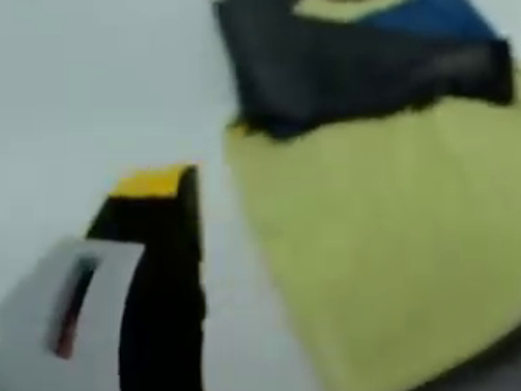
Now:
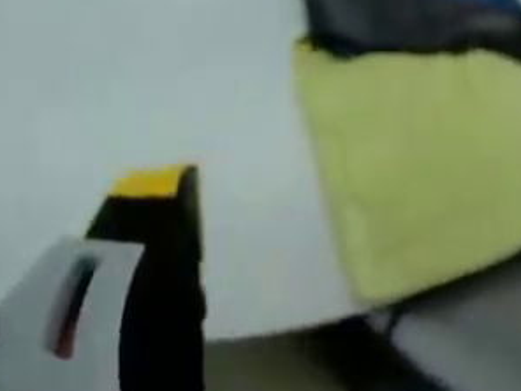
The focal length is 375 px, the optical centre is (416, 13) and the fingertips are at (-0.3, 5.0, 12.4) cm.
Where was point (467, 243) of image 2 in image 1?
[453, 334]
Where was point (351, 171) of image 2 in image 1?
[309, 277]
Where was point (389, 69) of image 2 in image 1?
[343, 141]
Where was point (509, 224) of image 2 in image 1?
[500, 303]
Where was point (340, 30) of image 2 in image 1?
[277, 107]
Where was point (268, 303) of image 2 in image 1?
out of view
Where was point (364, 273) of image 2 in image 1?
[341, 380]
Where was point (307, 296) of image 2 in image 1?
out of view
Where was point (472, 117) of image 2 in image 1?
[447, 185]
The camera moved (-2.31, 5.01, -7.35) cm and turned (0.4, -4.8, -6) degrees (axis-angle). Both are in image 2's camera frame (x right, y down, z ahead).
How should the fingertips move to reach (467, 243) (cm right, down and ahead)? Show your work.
In image 1: (453, 334)
Lens distortion: too large to triangulate
Depth ≈ 27.7 cm
Right of the camera ≈ 4.4 cm
Down from the camera ≈ 19.9 cm
Offset = (right, down, depth) - fingertips = (4.4, 19.9, 27.7) - (-0.3, 5.0, 12.4) = (4.7, 14.9, 15.3) cm
Between the fingers? no
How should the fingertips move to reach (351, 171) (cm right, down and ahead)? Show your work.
In image 1: (309, 277)
Lens distortion: too large to triangulate
Depth ≈ 28.9 cm
Right of the camera ≈ -5.5 cm
Down from the camera ≈ 13.2 cm
Offset = (right, down, depth) - fingertips = (-5.5, 13.2, 28.9) - (-0.3, 5.0, 12.4) = (-5.2, 8.2, 16.5) cm
Between the fingers? no
